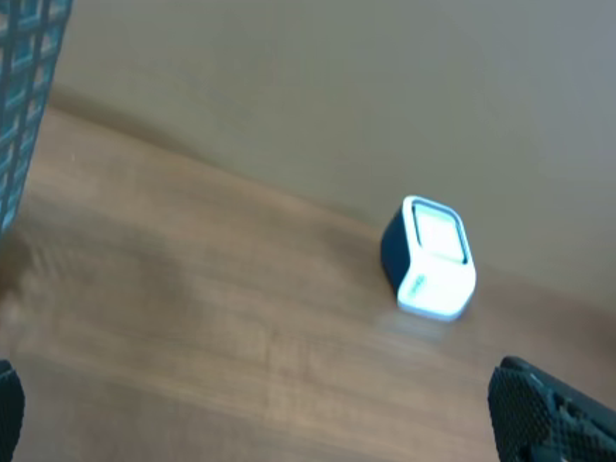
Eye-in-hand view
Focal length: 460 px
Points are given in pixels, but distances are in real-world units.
point (286, 45) to point (333, 211) dist: 9.5 inches
farther target (point (384, 251), point (11, 390)): point (384, 251)
distance from camera to point (602, 259): 29.4 inches
point (333, 211) z distance from camera: 26.7 inches
point (286, 45) depth (from camera): 21.8 inches
